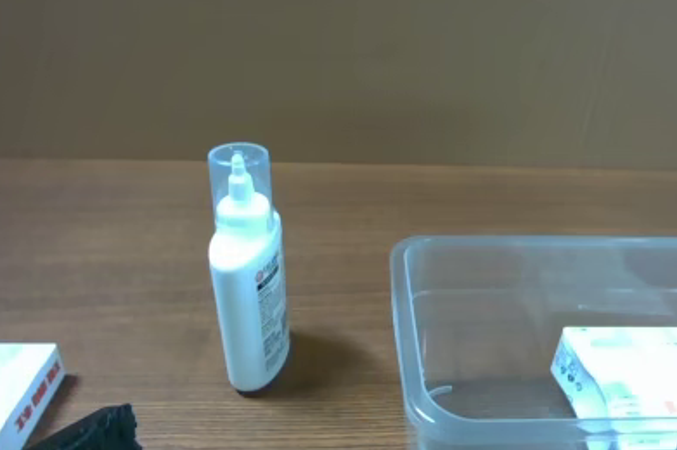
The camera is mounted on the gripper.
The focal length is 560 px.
> Follow the gripper's pointing line: does it get within 5 cm of the container @ x=489, y=293?
(A) No (B) Yes
(A)
> quick check: the small white bottle left or right of the tool tip
(A) left (B) right
(A)
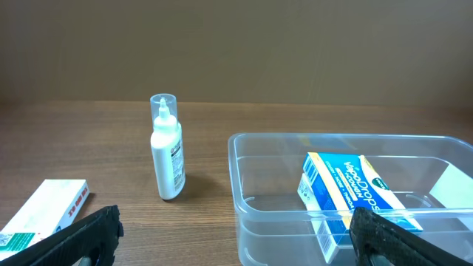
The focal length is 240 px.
> quick check: the small white bottle left or right of the tool tip
(A) right (B) left
(B)
